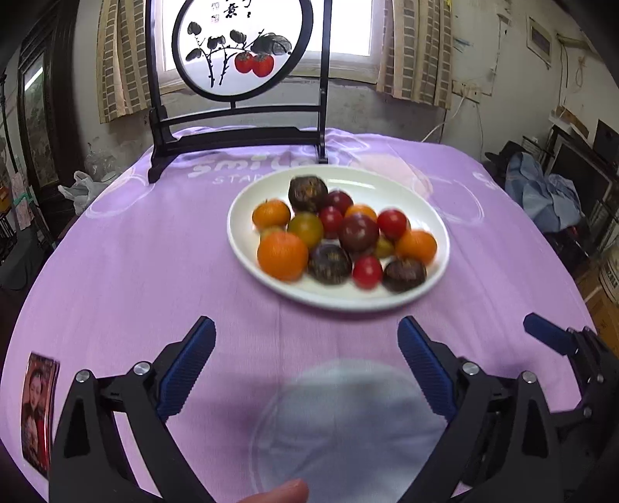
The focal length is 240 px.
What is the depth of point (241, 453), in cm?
12.0
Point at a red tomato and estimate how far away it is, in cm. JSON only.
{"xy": [368, 269], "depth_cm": 20.6}
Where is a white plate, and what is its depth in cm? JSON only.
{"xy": [370, 189], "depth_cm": 33.8}
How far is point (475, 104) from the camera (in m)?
0.799
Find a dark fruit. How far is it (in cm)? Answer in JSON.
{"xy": [329, 266], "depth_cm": 21.2}
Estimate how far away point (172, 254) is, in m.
0.251
